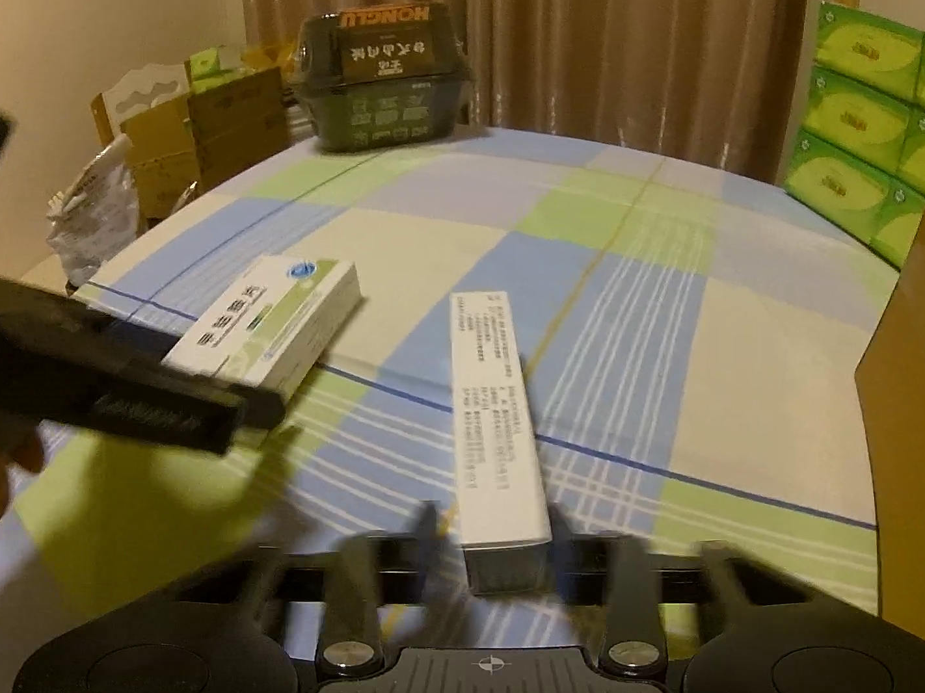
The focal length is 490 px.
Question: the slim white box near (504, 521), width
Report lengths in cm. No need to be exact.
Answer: 2 centimetres.

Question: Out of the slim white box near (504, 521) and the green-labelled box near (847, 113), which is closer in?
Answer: The slim white box.

